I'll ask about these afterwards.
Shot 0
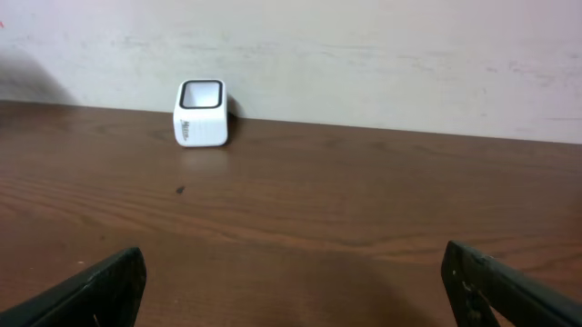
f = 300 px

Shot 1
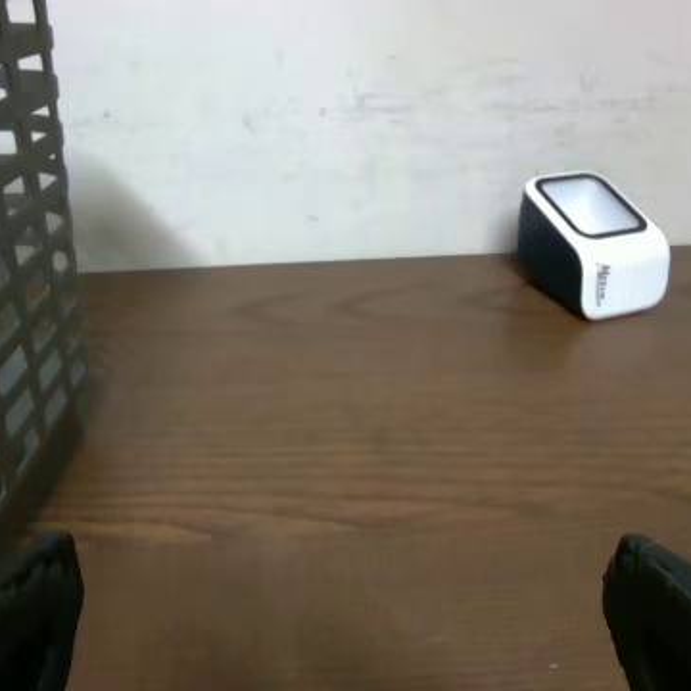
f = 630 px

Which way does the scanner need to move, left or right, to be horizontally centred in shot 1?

left

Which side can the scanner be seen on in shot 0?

left

